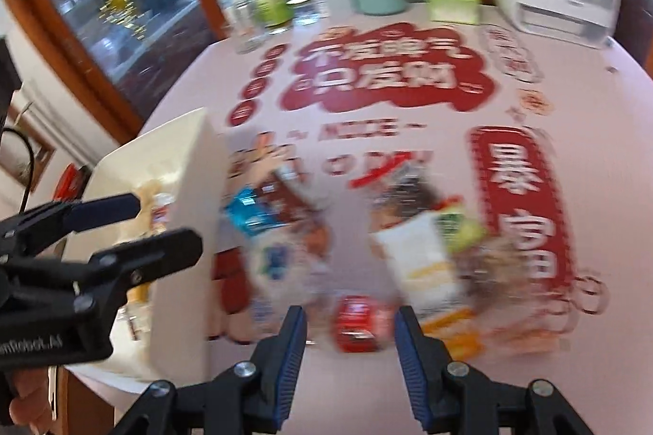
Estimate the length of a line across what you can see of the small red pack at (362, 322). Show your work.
Actual span ≈ 4.5 cm
Endpoints: (359, 353), (365, 296)
Apparent span = √((365 - 359)² + (353 - 296)²) = 57 px
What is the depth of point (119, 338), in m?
0.280
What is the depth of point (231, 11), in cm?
53.0
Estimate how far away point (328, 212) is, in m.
0.296
